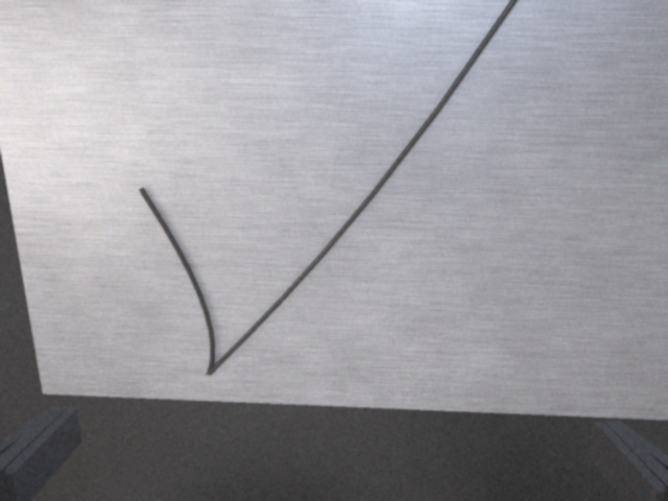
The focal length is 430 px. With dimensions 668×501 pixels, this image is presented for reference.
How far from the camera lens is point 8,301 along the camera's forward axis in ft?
4.136

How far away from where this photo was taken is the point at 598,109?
324 mm

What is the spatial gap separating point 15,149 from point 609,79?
467 millimetres

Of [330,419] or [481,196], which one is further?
[330,419]

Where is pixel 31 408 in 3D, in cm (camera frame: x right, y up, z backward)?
(-95.3, -49.9, -135.3)

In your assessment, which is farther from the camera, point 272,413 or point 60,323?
point 272,413

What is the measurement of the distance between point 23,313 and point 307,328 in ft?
4.158

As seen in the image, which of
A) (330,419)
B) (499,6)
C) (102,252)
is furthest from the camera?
(330,419)

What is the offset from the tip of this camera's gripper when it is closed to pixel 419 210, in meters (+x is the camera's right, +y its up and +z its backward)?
(0.069, 0.071, -0.258)

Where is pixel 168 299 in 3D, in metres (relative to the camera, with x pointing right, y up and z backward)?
(-0.145, -0.043, -0.377)

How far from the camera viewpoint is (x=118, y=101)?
1.103 ft

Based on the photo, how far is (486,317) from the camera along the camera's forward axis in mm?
371

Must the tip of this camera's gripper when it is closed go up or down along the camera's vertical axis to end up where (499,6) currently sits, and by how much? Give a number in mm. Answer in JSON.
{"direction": "up", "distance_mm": 214}

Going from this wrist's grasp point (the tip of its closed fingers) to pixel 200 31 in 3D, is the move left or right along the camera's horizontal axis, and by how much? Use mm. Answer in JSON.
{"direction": "left", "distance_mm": 100}

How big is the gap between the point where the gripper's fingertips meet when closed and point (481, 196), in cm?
29.1

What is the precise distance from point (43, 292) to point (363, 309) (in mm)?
284

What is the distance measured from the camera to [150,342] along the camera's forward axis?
1.276 ft

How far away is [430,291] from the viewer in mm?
367

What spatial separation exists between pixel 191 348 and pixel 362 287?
165mm

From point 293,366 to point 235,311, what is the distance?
7.3 cm

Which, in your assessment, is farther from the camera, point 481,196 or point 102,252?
point 102,252

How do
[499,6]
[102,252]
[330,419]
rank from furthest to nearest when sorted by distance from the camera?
[330,419] > [102,252] > [499,6]

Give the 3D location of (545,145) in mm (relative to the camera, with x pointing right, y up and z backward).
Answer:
(164, 81, -333)

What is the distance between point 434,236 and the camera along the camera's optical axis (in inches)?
13.94

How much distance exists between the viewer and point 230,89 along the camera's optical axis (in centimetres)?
33.1

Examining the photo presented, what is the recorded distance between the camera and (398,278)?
1.196 feet

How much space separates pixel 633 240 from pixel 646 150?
71 mm
